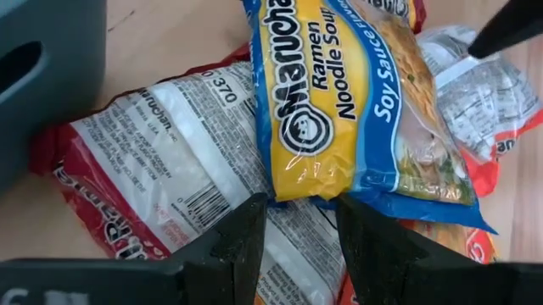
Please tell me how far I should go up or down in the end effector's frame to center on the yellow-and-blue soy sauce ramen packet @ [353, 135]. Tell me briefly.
It's 2.4 cm up.
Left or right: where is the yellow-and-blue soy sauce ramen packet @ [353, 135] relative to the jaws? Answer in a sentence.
With the gripper as reference, the yellow-and-blue soy sauce ramen packet @ [353, 135] sits to the right.
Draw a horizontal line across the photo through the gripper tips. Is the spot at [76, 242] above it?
No.
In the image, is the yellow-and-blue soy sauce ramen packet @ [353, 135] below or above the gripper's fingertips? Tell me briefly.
The yellow-and-blue soy sauce ramen packet @ [353, 135] appears above the gripper's fingertips in the image.
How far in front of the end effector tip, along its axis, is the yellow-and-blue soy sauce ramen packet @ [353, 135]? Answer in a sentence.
Projected onto the approach axis, the distance from the fingertips to the yellow-and-blue soy sauce ramen packet @ [353, 135] comes to 1.6 cm.
